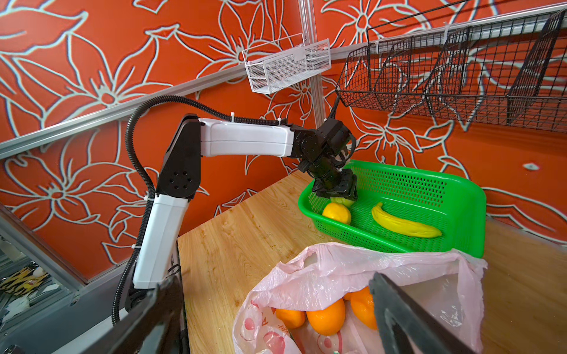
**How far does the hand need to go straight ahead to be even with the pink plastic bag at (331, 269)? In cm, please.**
15.5

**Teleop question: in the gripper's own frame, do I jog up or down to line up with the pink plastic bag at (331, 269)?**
down

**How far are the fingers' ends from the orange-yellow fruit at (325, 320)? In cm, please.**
32.6

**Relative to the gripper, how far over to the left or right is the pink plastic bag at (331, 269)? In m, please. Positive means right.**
+0.091

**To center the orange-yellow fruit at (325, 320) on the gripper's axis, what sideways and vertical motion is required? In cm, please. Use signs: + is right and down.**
+8.8, +28.4

